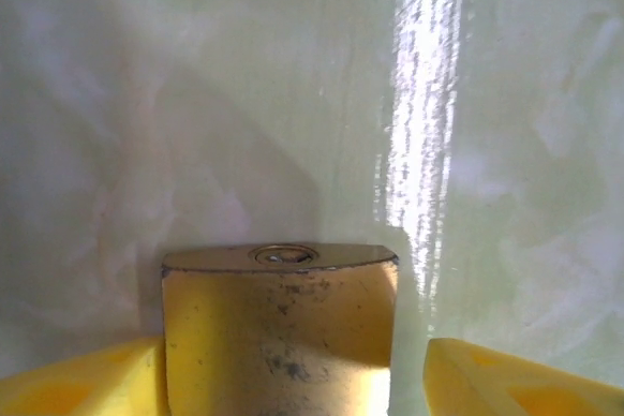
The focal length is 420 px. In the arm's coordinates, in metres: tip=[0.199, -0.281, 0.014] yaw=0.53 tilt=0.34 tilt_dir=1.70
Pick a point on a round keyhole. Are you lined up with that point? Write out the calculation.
Round keyhole: at (283, 255)
Going straight down, the gripper lands at: (298, 331)
Gap right in the picture ≈ -0.004 m
Gap up in the picture ≈ 0.020 m
Picture right, in the arm's axes = (cos(yaw), sin(yaw)) = (cos(0.53), sin(0.53)) = (0.863, 0.506)
Picture up, in the arm's axes = (-sin(yaw), cos(yaw)) = (-0.506, 0.863)
Move = gap right × picture right + gap up × picture up = -0.004 × (0.863, 0.506) + 0.020 × (-0.506, 0.863) = (-0.014, 0.015) m
Goal = tip + move = (0.199, -0.281) + (-0.014, 0.015) = (0.185, -0.266) m
Length of the move = √((-0.014)² + 0.015²) = 0.021 m
Lined up (within 0.02 m)? 0.021 ≥ 0.02, so no
